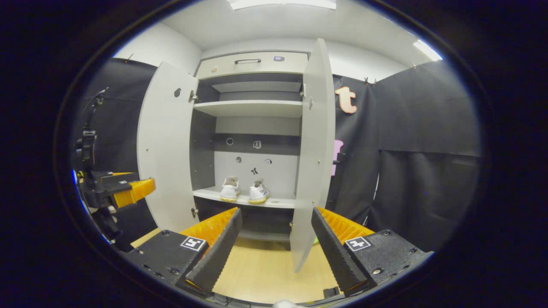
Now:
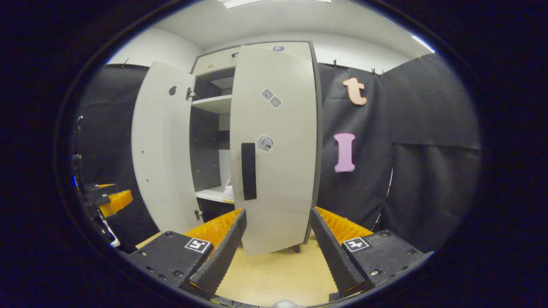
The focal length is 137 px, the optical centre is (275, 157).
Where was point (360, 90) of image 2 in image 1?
[351, 98]
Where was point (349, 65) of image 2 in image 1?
[343, 74]
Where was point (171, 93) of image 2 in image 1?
[176, 95]
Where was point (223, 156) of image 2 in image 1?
[219, 157]
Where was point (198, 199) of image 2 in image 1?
[194, 198]
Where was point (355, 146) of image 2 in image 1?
[343, 152]
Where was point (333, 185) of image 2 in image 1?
hidden
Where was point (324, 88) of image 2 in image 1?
hidden
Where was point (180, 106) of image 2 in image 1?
[183, 108]
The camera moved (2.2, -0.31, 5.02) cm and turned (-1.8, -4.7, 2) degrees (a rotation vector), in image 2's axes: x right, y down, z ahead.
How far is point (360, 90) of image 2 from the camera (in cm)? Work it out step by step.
Same point in image 1: (351, 98)
Lens distortion: too large to triangulate
Depth by eye ≈ 80.2 cm
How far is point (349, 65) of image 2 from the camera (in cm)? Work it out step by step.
Same point in image 1: (343, 74)
Lens distortion: too large to triangulate
Depth by eye ≈ 78.3 cm
